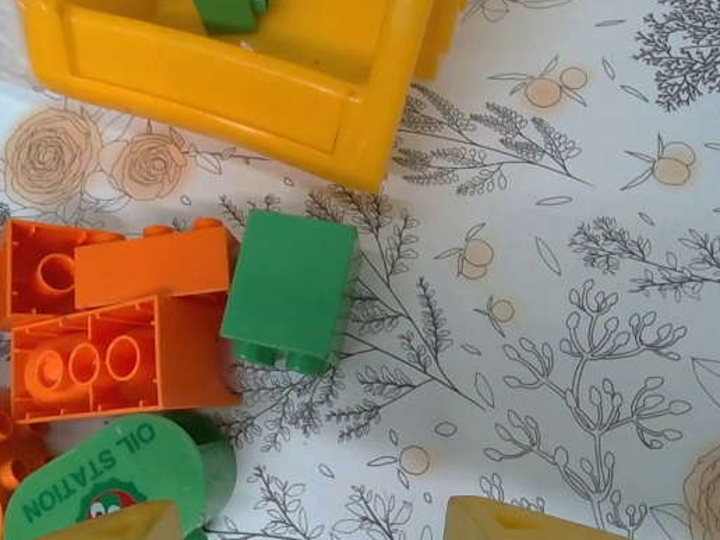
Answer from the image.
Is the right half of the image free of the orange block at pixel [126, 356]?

Yes.

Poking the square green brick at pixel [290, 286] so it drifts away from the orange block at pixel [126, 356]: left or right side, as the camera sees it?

Left.

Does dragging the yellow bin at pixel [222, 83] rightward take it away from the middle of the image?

No.

